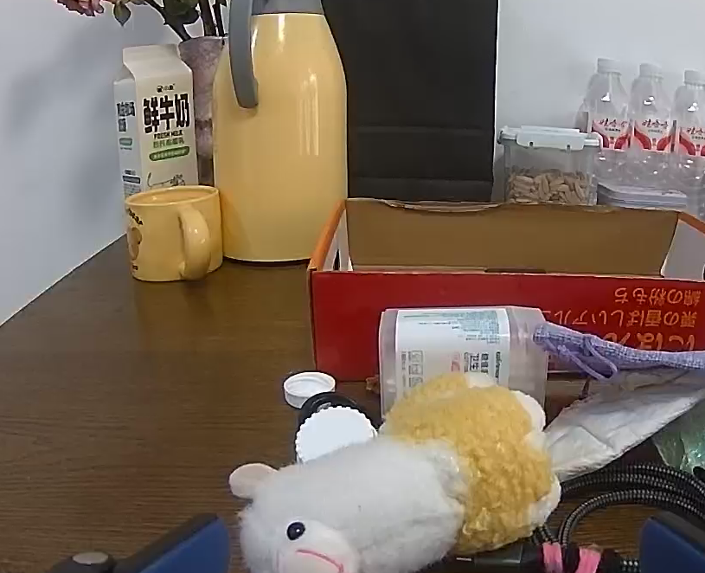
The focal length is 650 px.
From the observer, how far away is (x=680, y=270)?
0.554 meters

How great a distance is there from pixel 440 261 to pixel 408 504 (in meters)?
0.414

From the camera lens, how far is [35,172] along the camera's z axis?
2.988ft

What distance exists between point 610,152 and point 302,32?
433mm

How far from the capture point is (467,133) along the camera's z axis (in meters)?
0.741

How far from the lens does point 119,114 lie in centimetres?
72.1

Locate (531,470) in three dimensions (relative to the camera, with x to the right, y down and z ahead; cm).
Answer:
(6.3, 6.5, 21.5)

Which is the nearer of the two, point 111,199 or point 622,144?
point 622,144

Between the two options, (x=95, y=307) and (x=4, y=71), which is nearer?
(x=95, y=307)

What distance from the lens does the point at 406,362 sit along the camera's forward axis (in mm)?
315

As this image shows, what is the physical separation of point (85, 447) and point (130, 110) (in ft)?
1.552

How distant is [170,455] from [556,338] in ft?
0.677

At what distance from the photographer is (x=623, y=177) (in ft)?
2.605

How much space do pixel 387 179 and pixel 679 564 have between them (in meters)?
0.693

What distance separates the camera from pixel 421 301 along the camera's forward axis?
0.375 meters

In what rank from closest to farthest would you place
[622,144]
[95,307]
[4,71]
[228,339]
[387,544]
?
[387,544]
[228,339]
[95,307]
[622,144]
[4,71]

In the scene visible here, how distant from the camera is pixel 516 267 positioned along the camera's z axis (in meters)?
0.599

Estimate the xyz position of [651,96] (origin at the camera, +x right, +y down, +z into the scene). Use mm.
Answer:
(399, -271, 793)

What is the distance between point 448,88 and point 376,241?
24.5 cm

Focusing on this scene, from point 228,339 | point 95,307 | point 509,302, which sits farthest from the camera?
point 95,307

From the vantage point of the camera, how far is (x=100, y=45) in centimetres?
84.9

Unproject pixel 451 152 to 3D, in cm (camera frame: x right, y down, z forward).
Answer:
(11.5, -16.0, 75.1)

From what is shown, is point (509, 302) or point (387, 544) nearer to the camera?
point (387, 544)
